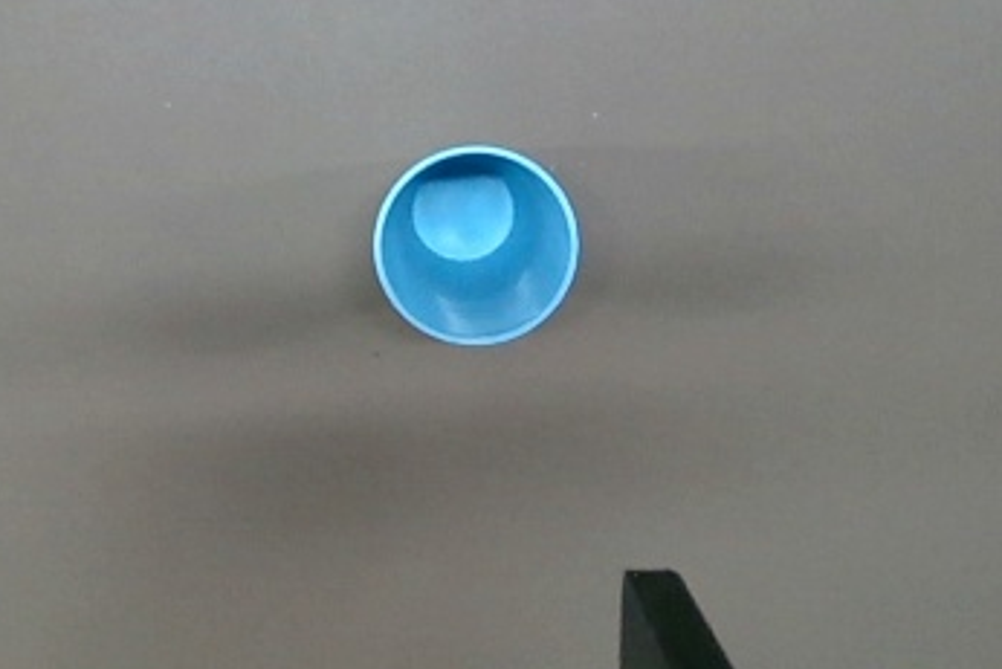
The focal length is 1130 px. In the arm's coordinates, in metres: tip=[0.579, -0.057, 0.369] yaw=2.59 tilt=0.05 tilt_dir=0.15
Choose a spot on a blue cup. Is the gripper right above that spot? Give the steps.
Blue cup: at (476, 230)
Going straight down, the gripper lands at: (372, 210)
Gap right in the picture: about 0.049 m
Gap up in the picture: about -0.011 m
Picture right, in the arm's axes = (cos(yaw), sin(yaw)) = (cos(2.59), sin(2.59)) = (-0.852, 0.524)
Picture up, in the arm's axes = (-sin(yaw), cos(yaw)) = (-0.524, -0.852)
Move = gap right * picture right + gap up * picture up = 0.049 * (-0.852, 0.524) + (-0.011) * (-0.524, -0.852) = (-0.036, 0.035) m
Goal = tip + move = (0.579, -0.057) + (-0.036, 0.035) = (0.543, -0.022) m
Length of the move = sqrt((-0.036)^2 + 0.035^2) = 0.050 m
Lined up (within 0.02 m)? 0.050 >= 0.02, so no
